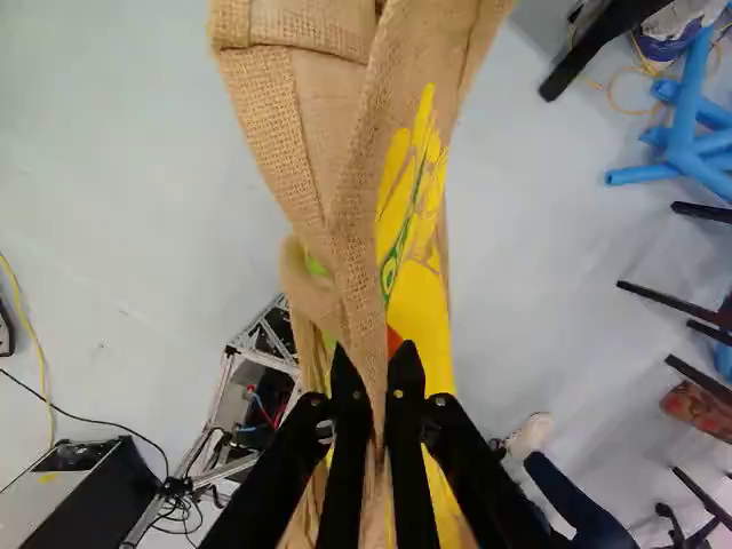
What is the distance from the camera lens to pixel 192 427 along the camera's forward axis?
4.572 feet

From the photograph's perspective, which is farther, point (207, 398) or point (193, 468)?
point (207, 398)

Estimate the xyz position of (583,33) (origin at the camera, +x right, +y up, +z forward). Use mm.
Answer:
(676, 828, 864)

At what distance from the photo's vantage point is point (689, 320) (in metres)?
1.21

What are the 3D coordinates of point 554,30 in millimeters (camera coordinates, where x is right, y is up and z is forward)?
(583, 845, 876)

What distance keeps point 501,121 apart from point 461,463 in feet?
3.80

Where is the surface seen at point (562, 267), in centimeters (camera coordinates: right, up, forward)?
(76.7, 7.9, 113.7)

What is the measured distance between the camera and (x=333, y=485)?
0.300 ft

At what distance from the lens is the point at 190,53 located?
90.7cm

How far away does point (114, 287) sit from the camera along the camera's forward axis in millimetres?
1163

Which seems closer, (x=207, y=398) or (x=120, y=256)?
(x=120, y=256)

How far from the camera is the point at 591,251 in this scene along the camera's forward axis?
1113 millimetres

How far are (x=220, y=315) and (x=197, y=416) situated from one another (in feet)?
1.95

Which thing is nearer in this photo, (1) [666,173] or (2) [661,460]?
(1) [666,173]

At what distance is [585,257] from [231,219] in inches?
56.74

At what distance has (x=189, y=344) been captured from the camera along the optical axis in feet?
4.11

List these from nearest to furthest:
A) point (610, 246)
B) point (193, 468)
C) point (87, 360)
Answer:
point (193, 468)
point (610, 246)
point (87, 360)

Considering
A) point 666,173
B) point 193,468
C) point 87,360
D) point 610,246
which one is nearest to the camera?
point 193,468

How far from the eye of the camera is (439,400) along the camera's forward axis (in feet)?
0.41

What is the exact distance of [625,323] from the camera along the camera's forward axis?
1.22 meters

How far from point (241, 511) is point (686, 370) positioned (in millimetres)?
1876

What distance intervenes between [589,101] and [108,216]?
1.87 m

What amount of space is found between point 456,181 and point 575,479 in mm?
1787
